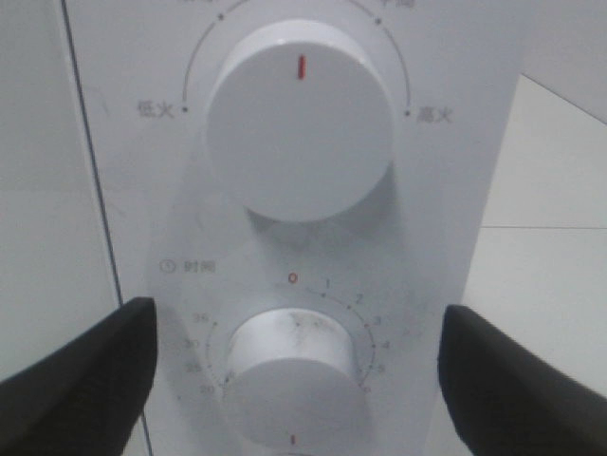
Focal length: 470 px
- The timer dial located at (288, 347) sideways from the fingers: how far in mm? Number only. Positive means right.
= -4
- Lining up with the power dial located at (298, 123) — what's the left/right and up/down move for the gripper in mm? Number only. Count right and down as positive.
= (-2, -56)
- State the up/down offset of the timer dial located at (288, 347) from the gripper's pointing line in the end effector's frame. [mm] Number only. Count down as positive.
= 3
